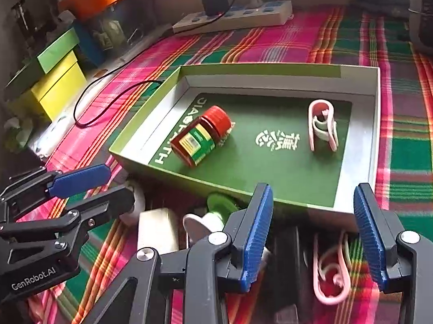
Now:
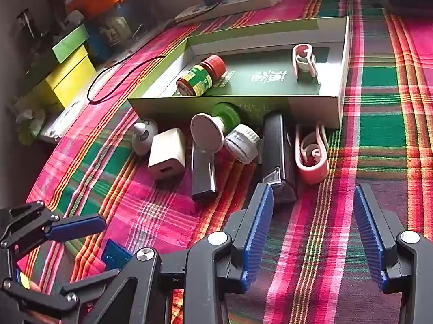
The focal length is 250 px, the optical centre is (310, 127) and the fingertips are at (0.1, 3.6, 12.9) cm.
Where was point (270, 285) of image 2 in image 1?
out of view
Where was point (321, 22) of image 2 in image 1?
[344, 70]
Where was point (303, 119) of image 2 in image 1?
[323, 228]
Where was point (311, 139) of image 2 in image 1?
[332, 257]
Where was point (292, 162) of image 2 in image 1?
[309, 288]
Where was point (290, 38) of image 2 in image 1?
[305, 84]
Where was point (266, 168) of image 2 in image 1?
[281, 302]
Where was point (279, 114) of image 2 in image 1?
[295, 227]
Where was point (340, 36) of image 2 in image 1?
[367, 89]
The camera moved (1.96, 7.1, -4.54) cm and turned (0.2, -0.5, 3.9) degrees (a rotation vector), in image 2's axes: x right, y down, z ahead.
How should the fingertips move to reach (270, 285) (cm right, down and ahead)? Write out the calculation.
In image 1: out of view, so can't triangulate
Depth ≈ 12.5 cm
Right of the camera ≈ -2.4 cm
Down from the camera ≈ 9.3 cm
Offset = (right, down, depth) − fingertips = (-2.4, 9.3, 12.5) − (0.1, 3.6, 12.9) = (-2.5, 5.7, -0.4) cm
If I closed now, would that point be between the fingertips? no
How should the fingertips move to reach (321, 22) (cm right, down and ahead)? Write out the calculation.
In image 1: (344, 70)
Lens distortion: too large to triangulate
Depth ≈ 28.5 cm
Right of the camera ≈ 1.3 cm
Down from the camera ≈ -12.8 cm
Offset = (right, down, depth) − fingertips = (1.3, -12.8, 28.5) − (0.1, 3.6, 12.9) = (1.2, -16.4, 15.6) cm
If I closed now, would that point be between the fingertips? no
